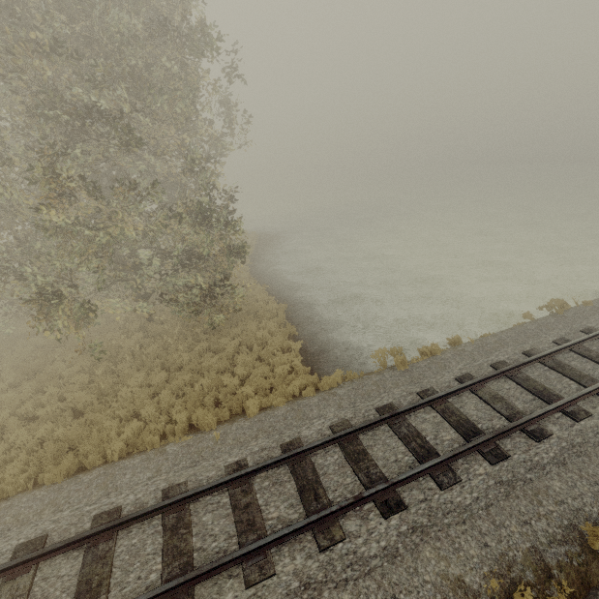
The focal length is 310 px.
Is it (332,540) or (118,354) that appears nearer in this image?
(332,540)

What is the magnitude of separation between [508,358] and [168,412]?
1123 centimetres

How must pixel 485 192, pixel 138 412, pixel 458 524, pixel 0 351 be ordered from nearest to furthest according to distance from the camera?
pixel 458 524
pixel 138 412
pixel 0 351
pixel 485 192

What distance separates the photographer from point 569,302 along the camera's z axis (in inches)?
600

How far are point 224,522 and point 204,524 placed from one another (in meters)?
0.40

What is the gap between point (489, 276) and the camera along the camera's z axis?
18.5m

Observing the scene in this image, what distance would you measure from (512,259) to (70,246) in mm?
23993

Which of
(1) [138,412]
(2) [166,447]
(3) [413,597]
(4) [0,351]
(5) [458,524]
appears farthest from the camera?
(4) [0,351]

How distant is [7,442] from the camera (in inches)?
368

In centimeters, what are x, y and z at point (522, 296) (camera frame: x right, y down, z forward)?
(1153, -17, 1603)

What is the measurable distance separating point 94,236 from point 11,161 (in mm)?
2429

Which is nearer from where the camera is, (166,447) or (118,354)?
(166,447)

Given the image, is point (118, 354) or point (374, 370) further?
point (118, 354)

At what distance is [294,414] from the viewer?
8.93 metres

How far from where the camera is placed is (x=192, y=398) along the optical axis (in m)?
9.93

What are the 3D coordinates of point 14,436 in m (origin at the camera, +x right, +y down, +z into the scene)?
(-8.58, 4.13, 9.35)

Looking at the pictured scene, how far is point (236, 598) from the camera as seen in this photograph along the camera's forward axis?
5238 mm

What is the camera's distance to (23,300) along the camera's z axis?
405 inches

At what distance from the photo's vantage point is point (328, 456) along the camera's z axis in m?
7.48

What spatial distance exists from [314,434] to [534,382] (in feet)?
21.5

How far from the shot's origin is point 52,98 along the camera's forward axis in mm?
7291

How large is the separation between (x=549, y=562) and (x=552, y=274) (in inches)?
693

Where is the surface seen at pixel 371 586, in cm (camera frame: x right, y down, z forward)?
(123, 495, 534)
